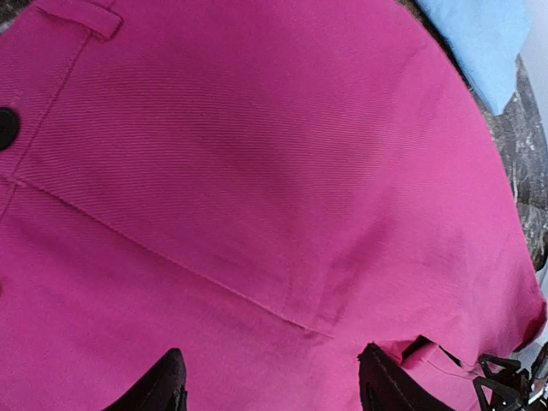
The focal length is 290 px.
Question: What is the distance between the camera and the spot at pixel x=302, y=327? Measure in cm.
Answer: about 17.0 cm

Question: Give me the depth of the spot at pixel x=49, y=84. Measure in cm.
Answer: about 10.4 cm

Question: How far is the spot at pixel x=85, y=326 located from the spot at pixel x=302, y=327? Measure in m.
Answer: about 0.126 m

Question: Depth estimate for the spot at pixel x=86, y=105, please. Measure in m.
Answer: about 0.113 m

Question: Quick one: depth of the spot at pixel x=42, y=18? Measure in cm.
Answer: about 9.5 cm

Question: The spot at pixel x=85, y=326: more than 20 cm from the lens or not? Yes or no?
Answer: no

